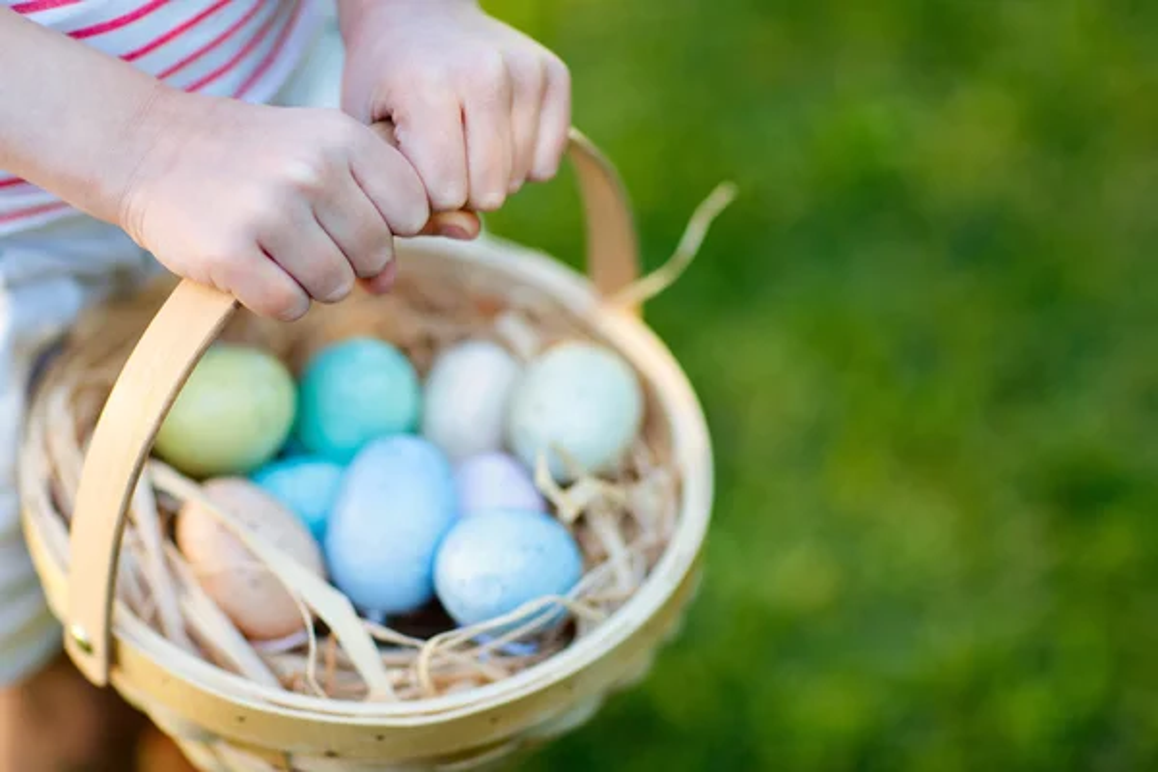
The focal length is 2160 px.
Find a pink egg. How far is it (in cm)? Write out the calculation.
Pixel: (496, 485)
Edge pixels: (454, 475), (545, 500)
Apparent size = √((545 − 454)² + (500 − 475)²) = 94 px
Actual size ≈ 3.1 cm
Depth = focal length × actual size ÷ apparent size = 2160 × 3.1 ÷ 94 = 71.2 cm
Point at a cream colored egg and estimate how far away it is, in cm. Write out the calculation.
Pixel: (240, 564)
Edge pixels: (209, 481), (284, 635)
Apparent size = √((284 − 209)² + (635 − 481)²) = 171 px
Actual size ≈ 5.2 cm
Depth = focal length × actual size ÷ apparent size = 2160 × 5.2 ÷ 171 = 65.7 cm
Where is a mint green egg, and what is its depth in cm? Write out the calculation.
Pixel: (228, 413)
Edge pixels: (174, 466), (280, 363)
Apparent size = √((280 − 174)² + (466 − 363)²) = 148 px
Actual size ≈ 4.7 cm
Depth = focal length × actual size ÷ apparent size = 2160 × 4.7 ÷ 148 = 68.6 cm
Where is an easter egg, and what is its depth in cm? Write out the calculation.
Pixel: (390, 523)
Edge pixels: (371, 610), (412, 437)
Apparent size = √((412 − 371)² + (610 − 437)²) = 178 px
Actual size ≈ 5.6 cm
Depth = focal length × actual size ÷ apparent size = 2160 × 5.6 ÷ 178 = 68.0 cm
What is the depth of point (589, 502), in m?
0.708
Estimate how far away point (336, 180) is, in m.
0.595
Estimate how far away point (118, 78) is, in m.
0.602
